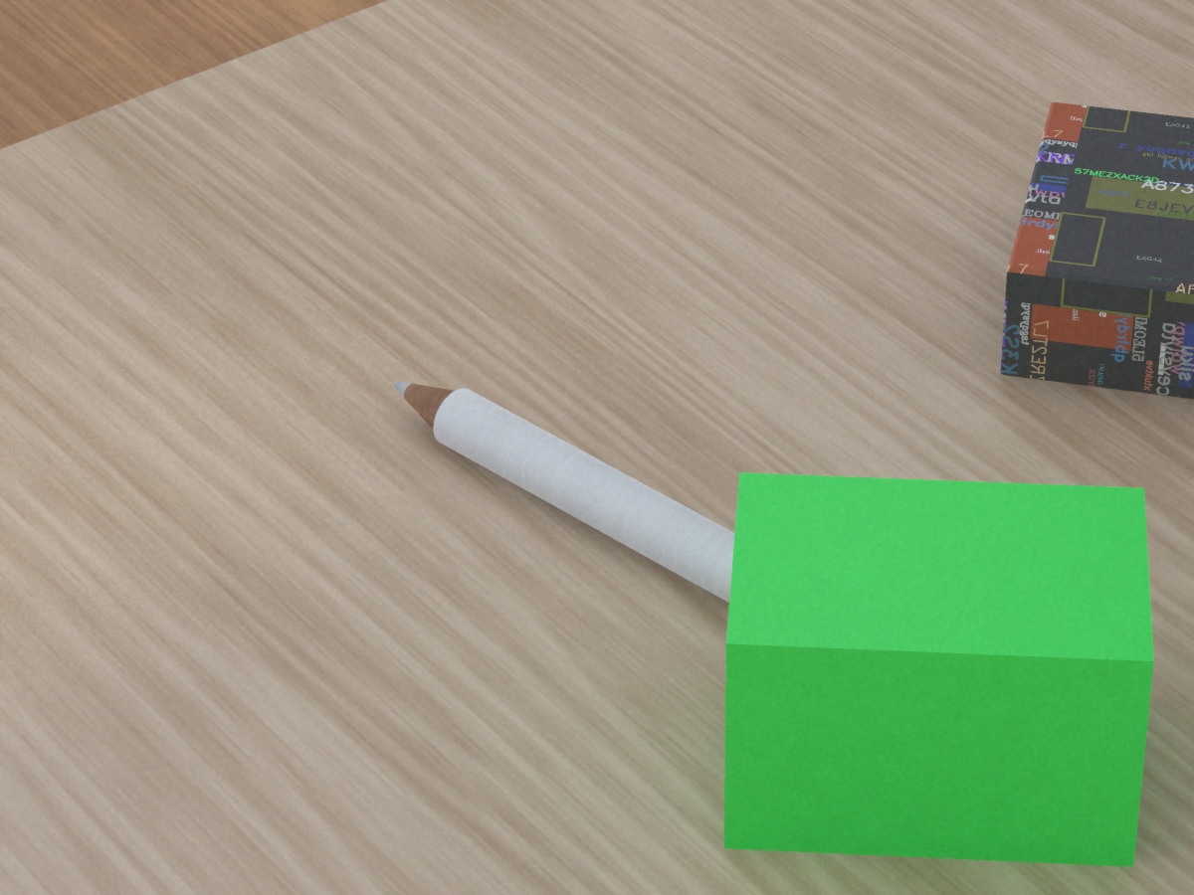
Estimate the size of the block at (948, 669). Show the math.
Physical span: about 7.8 cm
Edge pixels: (726, 661), (1151, 677)
Span in pixels = sqrt((1151 - 726)^2 + (677 - 661)^2) = 425 px
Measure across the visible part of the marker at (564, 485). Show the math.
Physical span: about 1.3 cm
Edge pixels: (554, 505), (583, 451)
Span in pixels = sqrt((583 - 554)^2 + (505 - 451)^2) = 61 px
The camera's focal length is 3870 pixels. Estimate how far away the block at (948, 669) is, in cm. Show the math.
Distance from the camera = focal length * physical span / span in pixels = 3870 * 7.8 / 425 = 71.0 cm
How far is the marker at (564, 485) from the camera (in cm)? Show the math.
Distance from the camera = focal length * physical span / span in pixels = 3870 * 1.3 / 61 = 82.5 cm
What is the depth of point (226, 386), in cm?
86.7
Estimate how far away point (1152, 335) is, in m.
0.850
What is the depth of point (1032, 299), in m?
0.852
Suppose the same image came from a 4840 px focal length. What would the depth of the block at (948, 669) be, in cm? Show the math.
Distance from the camera = focal length * physical span / span in pixels = 4840 * 7.8 / 425 = 88.8 cm
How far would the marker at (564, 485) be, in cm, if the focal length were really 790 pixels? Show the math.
Distance from the camera = focal length * physical span / span in pixels = 790 * 1.3 / 61 = 16.8 cm
